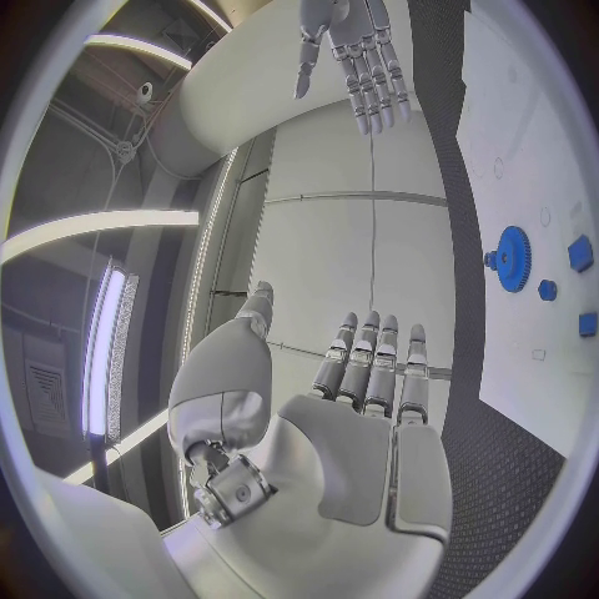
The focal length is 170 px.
Q: Is point (452, 345) nearer than 50 cm to the camera or not?
A) Yes B) No
A: B
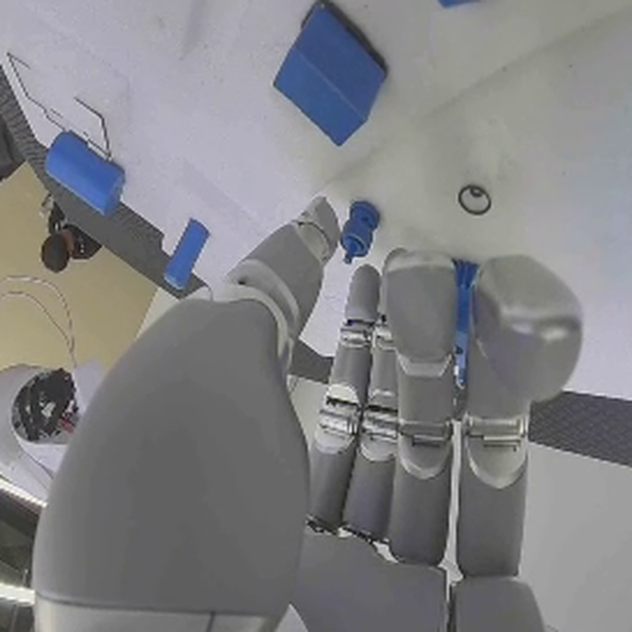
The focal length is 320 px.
Q: Is point (179, 119) nearer than 10 cm to the camera or not?
A) Yes B) No
A: B
